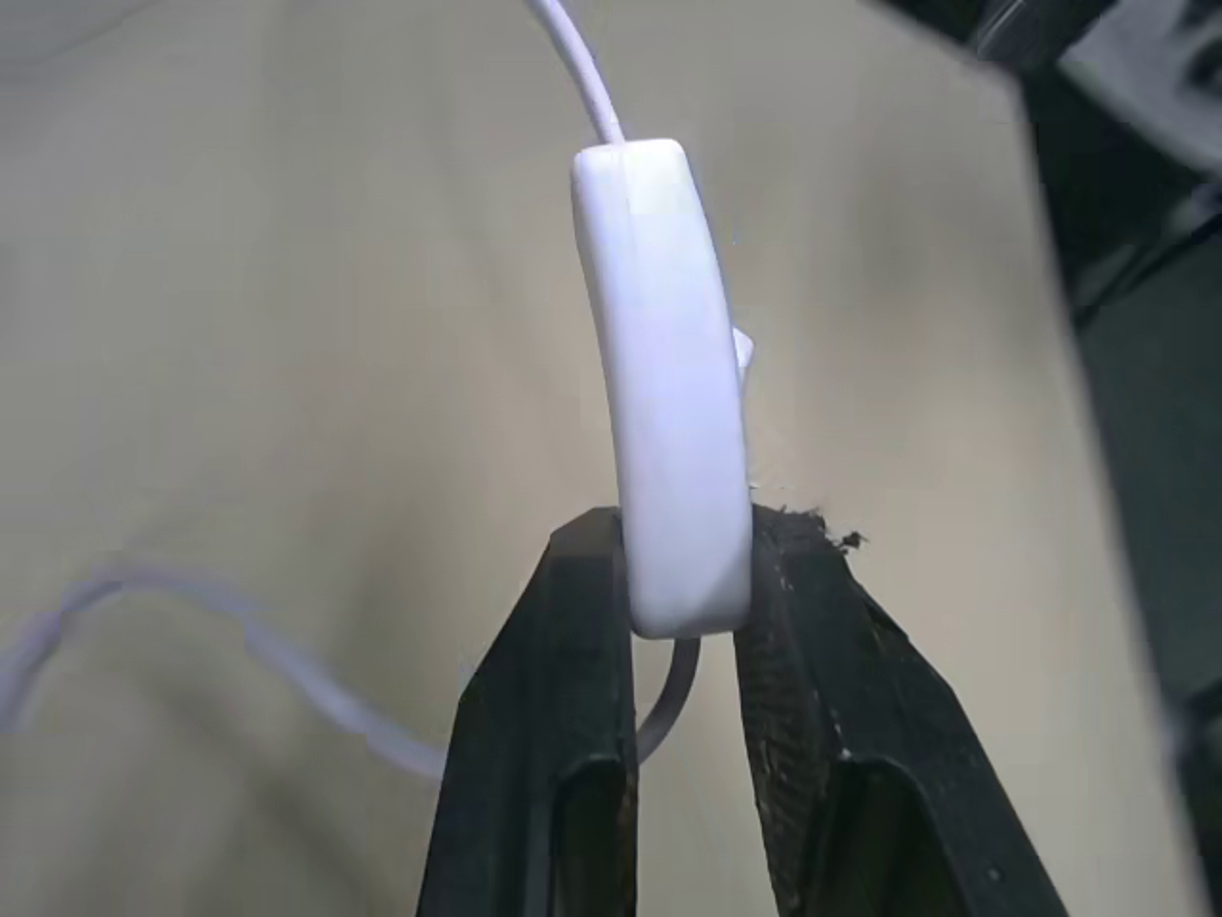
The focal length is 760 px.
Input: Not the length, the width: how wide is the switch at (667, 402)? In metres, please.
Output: 0.014 metres
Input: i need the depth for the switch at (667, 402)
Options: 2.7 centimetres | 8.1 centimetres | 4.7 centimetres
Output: 8.1 centimetres
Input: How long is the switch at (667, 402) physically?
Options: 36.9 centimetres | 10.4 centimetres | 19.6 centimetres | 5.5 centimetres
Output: 5.5 centimetres
